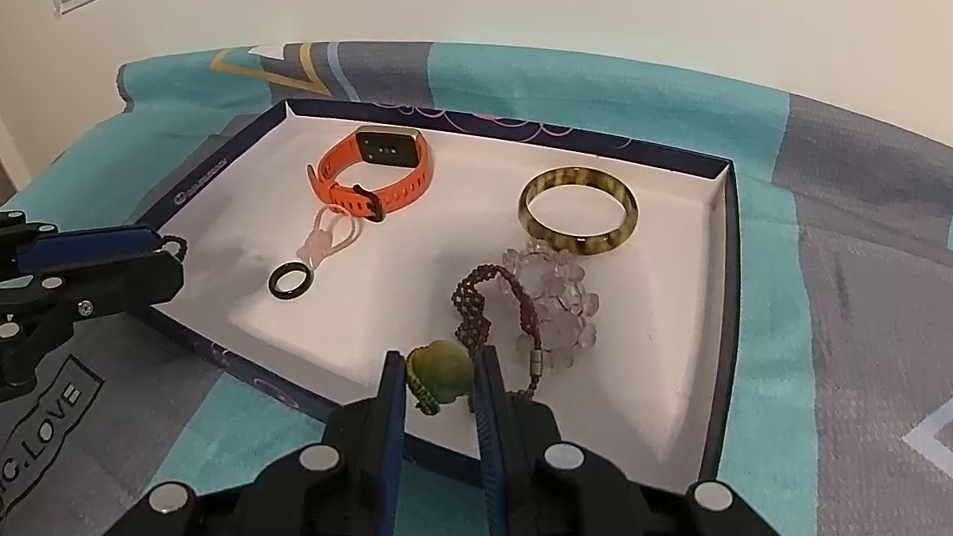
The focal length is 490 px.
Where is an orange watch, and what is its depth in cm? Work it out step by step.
Location: (377, 145)
Endpoints: (328, 206), (423, 138)
Apparent size = √((423 - 328)² + (206 - 138)²) = 117 px
Actual size ≈ 6.8 cm
Distance from the camera = focal length · actual size / apparent size = 490 · 6.8 / 117 = 28.5 cm
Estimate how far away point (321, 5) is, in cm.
36.8
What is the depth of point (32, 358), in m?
0.097
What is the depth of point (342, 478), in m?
0.076
